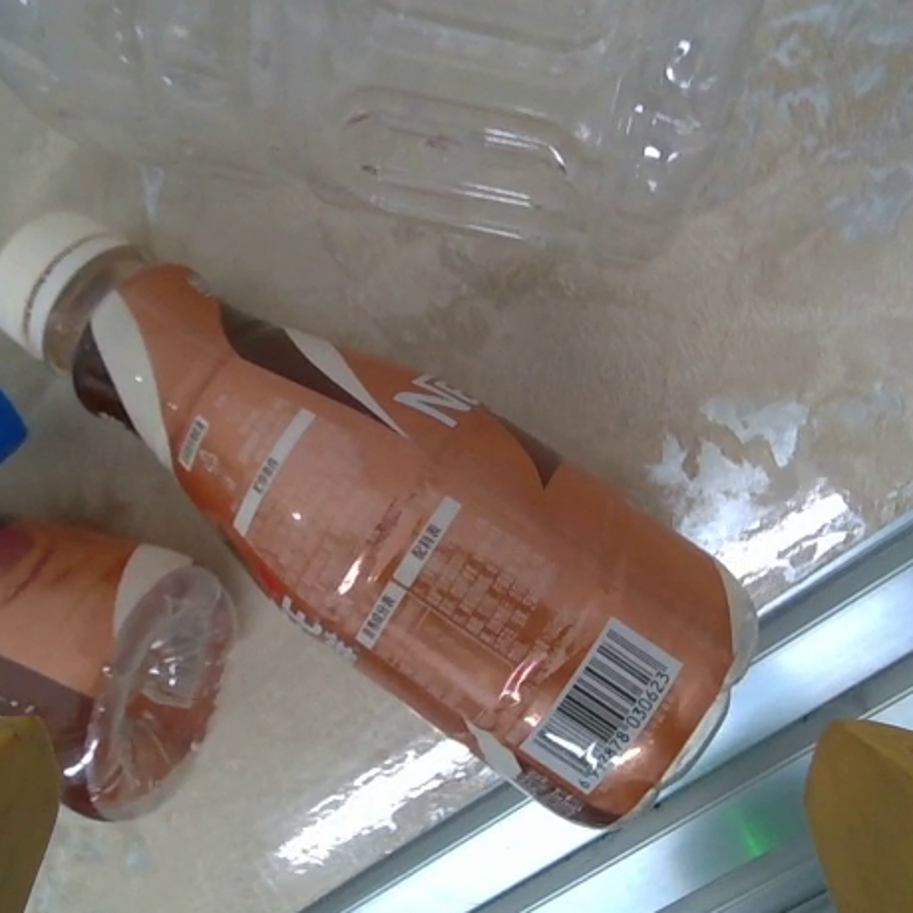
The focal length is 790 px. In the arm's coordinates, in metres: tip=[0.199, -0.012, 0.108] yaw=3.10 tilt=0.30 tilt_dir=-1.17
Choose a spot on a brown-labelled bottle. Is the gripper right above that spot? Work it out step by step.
Brown-labelled bottle: pixel (410, 567)
Spot straight below the gripper: (461, 634)
Error right in the picture ~ -0.008 m
Error up in the picture ~ 0.011 m
Picture right, in the arm's axes = (cos(yaw), sin(yaw)) = (cos(3.10), sin(3.10)) = (-0.999, 0.042)
Picture up, in the arm's axes = (-sin(yaw), cos(yaw)) = (-0.042, -0.999)
Move = error right * picture right + error up * picture up = -0.008 * (-0.999, 0.042) + 0.011 * (-0.042, -0.999) = (0.008, -0.011) m
New position = tip + move = (0.199, -0.012) + (0.008, -0.011) = (0.207, -0.023) m
Length of the move = sqrt(0.008**2 + (-0.011)**2) = 0.014 m
Lined up (within 0.02 m)? 0.014 < 0.02, so yes
